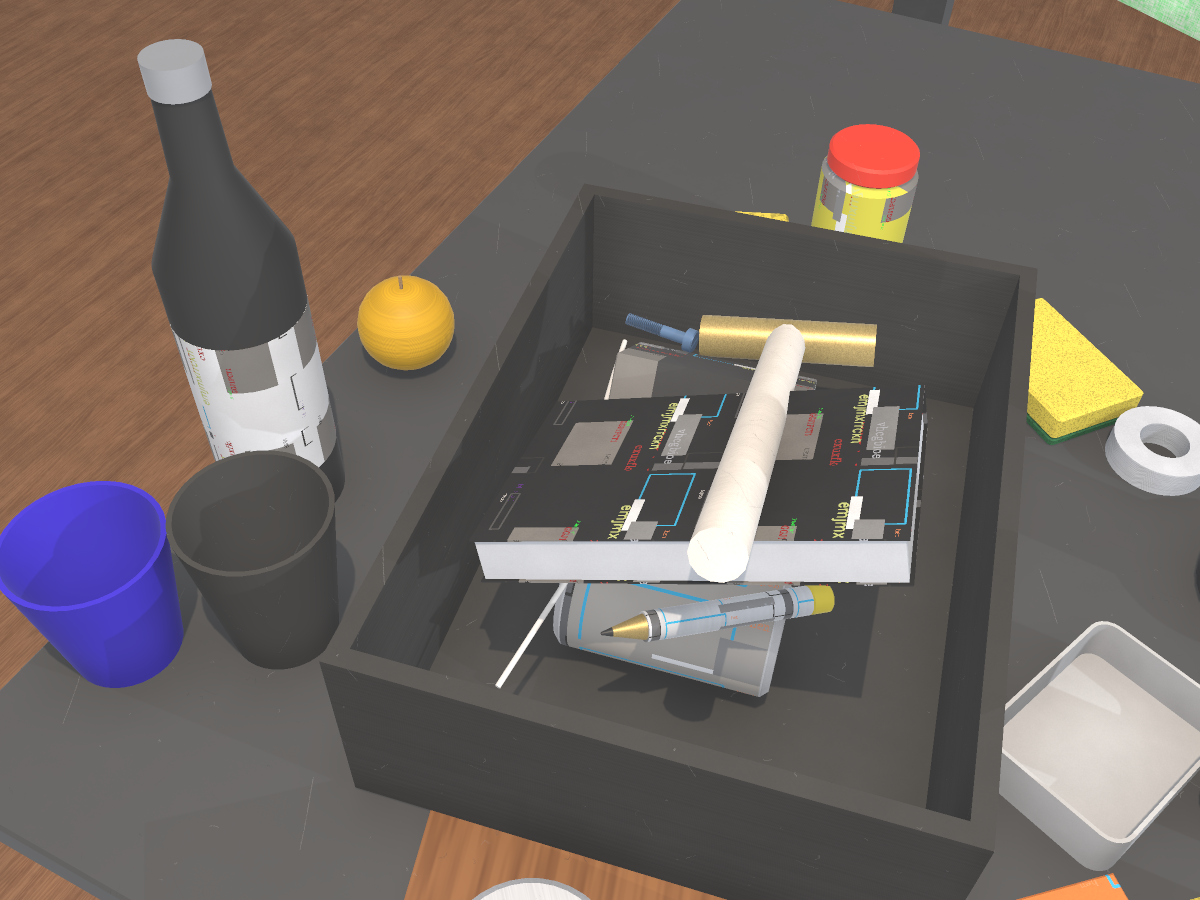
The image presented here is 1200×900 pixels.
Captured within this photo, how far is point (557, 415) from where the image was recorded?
669 mm

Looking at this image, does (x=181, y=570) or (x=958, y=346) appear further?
(x=958, y=346)

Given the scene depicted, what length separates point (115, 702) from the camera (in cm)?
65.0

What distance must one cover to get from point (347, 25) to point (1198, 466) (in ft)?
8.03

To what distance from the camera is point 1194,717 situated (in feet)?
2.11

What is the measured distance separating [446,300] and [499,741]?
0.38 metres

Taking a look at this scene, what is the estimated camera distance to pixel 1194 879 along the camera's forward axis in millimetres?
590

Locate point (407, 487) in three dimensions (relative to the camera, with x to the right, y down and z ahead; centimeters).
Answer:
(-12.6, 2.5, 76.3)

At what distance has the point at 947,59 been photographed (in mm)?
1164

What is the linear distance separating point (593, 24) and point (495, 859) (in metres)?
2.51

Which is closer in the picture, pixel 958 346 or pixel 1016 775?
pixel 1016 775

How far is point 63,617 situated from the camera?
1.922ft

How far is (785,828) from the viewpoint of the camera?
509mm

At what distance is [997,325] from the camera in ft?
2.50

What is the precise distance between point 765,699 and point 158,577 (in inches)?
13.20

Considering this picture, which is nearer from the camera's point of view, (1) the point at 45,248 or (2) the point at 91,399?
(2) the point at 91,399

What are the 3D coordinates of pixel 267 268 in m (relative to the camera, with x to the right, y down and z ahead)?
(-0.174, -0.095, 0.609)
